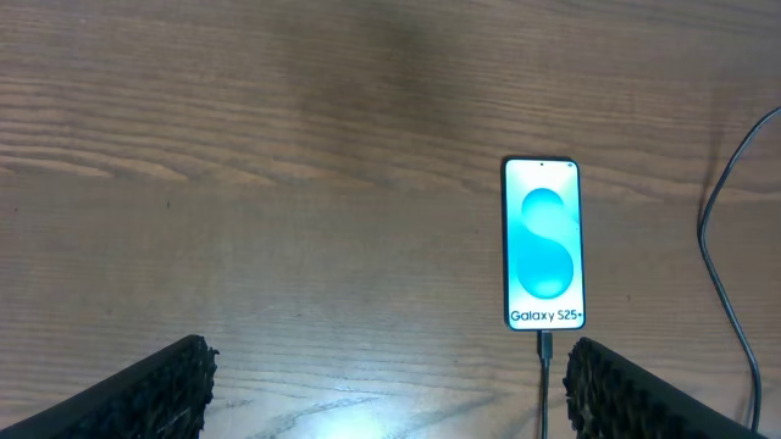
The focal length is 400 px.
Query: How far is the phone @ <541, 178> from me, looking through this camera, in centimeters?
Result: 36.9 centimeters.
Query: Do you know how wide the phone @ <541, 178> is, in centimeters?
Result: 7.4 centimeters.
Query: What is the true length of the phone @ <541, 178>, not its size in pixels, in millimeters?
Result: 156 millimeters.
